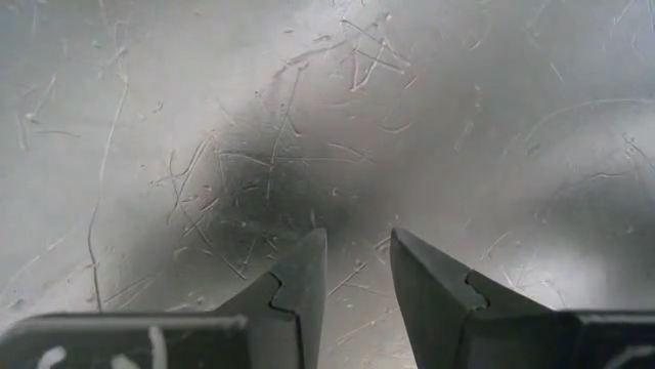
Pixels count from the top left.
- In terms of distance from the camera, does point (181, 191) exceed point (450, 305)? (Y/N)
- Y
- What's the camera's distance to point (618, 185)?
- Roughly 17.1 cm from the viewpoint.
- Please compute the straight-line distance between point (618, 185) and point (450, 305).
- Roughly 16.8 cm in a straight line.
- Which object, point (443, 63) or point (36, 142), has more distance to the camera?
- I'd go with point (443, 63).
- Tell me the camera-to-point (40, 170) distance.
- It's about 10.9 cm away.
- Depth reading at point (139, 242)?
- It's about 11.8 cm away.
